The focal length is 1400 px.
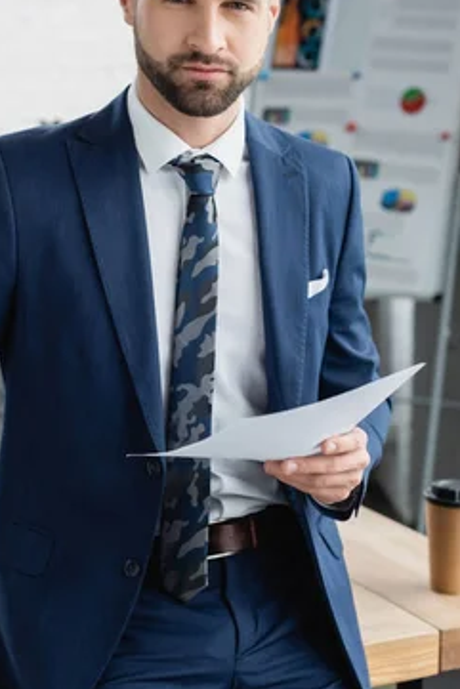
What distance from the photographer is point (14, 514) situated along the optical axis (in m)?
1.43

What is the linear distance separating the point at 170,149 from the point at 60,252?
173 mm

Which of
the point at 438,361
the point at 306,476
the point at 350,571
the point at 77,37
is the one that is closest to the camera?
the point at 306,476

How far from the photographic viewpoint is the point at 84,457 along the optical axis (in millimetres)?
1399

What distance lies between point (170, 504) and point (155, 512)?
0.15 feet

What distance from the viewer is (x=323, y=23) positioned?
14.4 feet

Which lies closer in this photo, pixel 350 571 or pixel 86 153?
pixel 86 153

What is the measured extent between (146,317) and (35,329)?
11cm

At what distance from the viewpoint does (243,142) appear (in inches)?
59.7

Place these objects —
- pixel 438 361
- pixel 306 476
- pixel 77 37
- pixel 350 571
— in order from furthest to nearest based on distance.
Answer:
1. pixel 77 37
2. pixel 438 361
3. pixel 350 571
4. pixel 306 476

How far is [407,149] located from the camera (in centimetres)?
415

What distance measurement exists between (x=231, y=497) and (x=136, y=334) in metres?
0.22

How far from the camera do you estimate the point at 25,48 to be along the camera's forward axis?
206 inches

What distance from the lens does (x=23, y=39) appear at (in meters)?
5.23

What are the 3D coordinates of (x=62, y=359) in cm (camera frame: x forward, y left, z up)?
(139, 17, -2)

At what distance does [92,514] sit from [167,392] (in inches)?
5.7

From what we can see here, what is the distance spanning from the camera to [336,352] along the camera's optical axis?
1.60m

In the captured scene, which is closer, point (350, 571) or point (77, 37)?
point (350, 571)

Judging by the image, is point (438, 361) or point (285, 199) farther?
point (438, 361)

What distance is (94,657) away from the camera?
1384 mm

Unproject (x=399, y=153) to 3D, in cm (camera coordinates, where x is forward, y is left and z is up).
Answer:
(416, -51, 57)

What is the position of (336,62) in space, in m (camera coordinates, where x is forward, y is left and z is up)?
(4.32, -0.33, 0.88)

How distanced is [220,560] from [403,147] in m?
2.88
